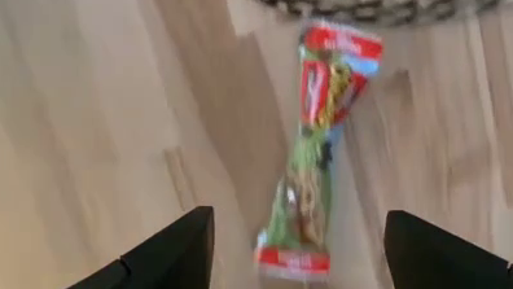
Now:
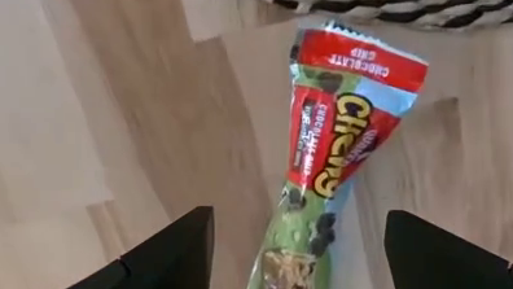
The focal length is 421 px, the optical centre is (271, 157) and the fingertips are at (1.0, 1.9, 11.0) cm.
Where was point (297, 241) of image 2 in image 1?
[308, 161]
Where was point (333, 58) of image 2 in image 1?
[326, 42]
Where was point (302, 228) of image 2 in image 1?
[311, 151]
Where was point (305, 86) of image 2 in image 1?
[309, 59]
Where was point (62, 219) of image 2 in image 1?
[146, 160]
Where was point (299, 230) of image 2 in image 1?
[309, 152]
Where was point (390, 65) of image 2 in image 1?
[361, 44]
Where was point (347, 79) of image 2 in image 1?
[335, 55]
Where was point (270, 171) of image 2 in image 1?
[287, 121]
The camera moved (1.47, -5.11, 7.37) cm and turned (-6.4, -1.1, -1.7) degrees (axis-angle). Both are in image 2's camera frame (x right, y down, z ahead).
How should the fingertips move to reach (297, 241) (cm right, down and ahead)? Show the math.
Same point in image 1: (308, 161)
Lens distortion: small
With the camera's turn undone = (308, 161) rotated by (6.4, 1.1, 1.7) degrees = (317, 115)
Parallax in y = 115 - 241 = -126 px
Pixels from centre = 115 - 157 = -42 px
Depth = (focal length · move down - pixels from centre · move ahead) / parallax = (421 · (-5.11) - (-42) · 7.37) / (-126) = (-2151.31 - (-309.54)) / (-126) = -1841.77 / (-126) = 14.6 cm
Right of the camera = (x - centre x) · depth / focal length = (297 - 271) · 14.6 / 421 = 0.9 cm
Down from the camera = (y - centre y) · depth / focal length = (241 - 157) · 14.6 / 421 = 2.9 cm
From the fingertips = (right, down, depth) - fingertips = (0.9, 2.9, 14.6) - (1.0, 1.9, 11.0) = (-0.1, 1.0, 3.6) cm
Would the fingertips close on that exact spot? no
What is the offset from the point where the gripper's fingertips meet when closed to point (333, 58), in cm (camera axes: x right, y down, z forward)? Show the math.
Same point in image 1: (326, 42)
Lens distortion: small
With the camera's turn undone = (326, 42) rotated by (6.4, 1.1, 1.7) degrees = (341, -9)
Parallax in y = -9 - 58 = -67 px
Pixels from centre = -9 - 157 = -166 px
Depth = (focal length · move down - pixels from centre · move ahead) / parallax = (421 · (-5.11) - (-166) · 7.37) / (-67) = (-2151.31 - (-1223.42)) / (-67) = -927.89 / (-67) = 13.8 cm
Right of the camera = (x - centre x) · depth / focal length = (333 - 271) · 13.8 / 421 = 2.0 cm
Down from the camera = (y - centre y) · depth / focal length = (58 - 157) · 13.8 / 421 = -3.2 cm
From the fingertips = (right, down, depth) - fingertips = (2.0, -3.2, 13.8) - (1.0, 1.9, 11.0) = (1.0, -5.1, 2.8) cm
Would the fingertips close on that exact spot? no
